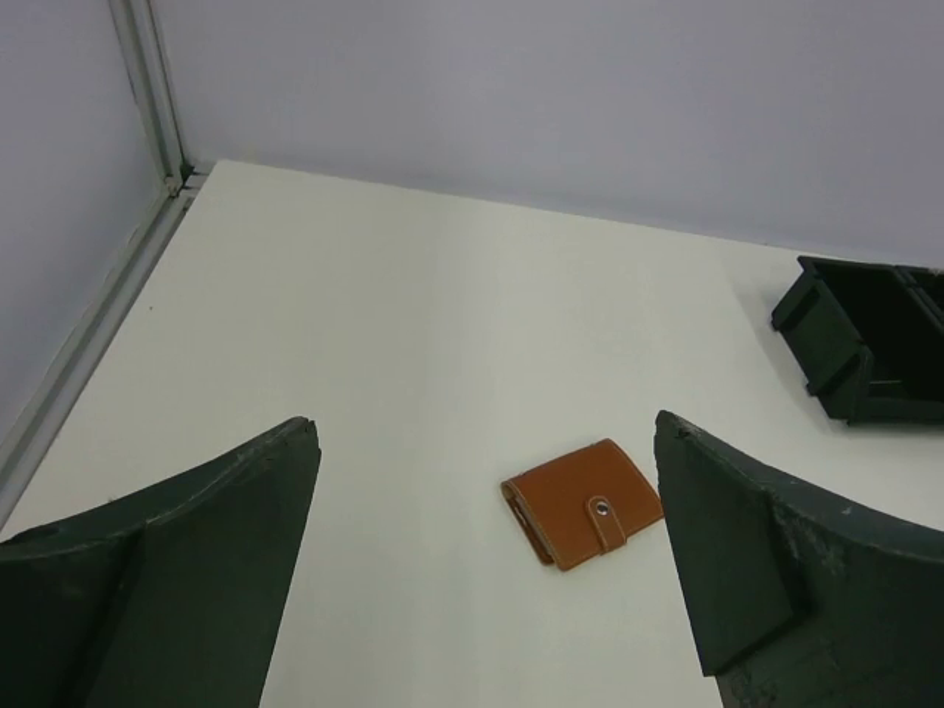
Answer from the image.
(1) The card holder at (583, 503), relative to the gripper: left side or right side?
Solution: right
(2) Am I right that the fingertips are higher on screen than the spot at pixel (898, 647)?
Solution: yes
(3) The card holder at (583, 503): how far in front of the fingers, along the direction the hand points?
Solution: 112 mm
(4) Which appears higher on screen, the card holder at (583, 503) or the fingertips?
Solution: the fingertips
